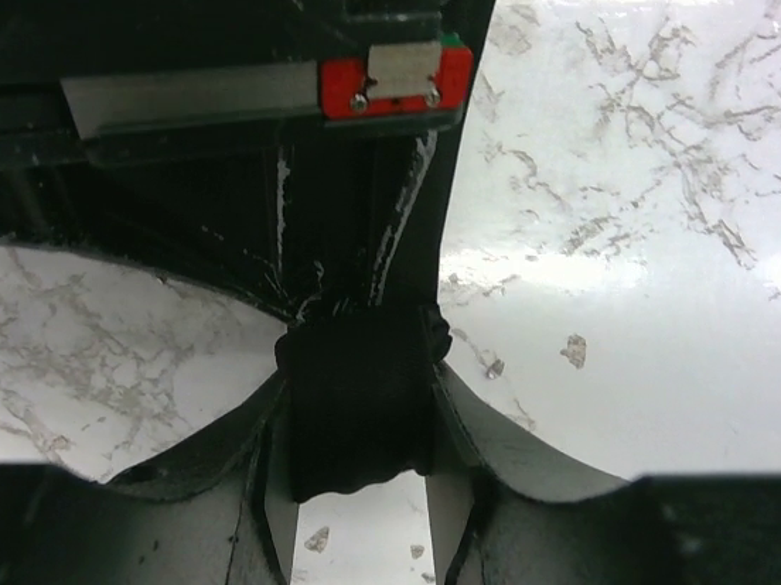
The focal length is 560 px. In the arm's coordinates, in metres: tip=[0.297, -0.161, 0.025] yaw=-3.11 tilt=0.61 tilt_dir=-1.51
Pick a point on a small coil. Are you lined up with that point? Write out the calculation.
Small coil: at (358, 393)
Going straight down, the gripper lands at: (362, 365)
Error right in the picture ≈ 0.000 m
Error up in the picture ≈ 0.003 m
Picture right, in the arm's axes = (cos(yaw), sin(yaw)) = (cos(-3.11), sin(-3.11)) = (-1.000, -0.032)
Picture up, in the arm's axes = (-sin(yaw), cos(yaw)) = (0.032, -1.000)
Move = error right × picture right + error up × picture up = 0.000 × (-1.000, -0.032) + 0.003 × (0.032, -1.000) = (0.000, -0.003) m
New position = tip + move = (0.297, -0.161) + (0.000, -0.003) = (0.297, -0.164) m
Distance to move = √(0.000² + (-0.003)²) = 0.003 m
Lined up (within 0.02 m)? 0.003 < 0.02, so yes
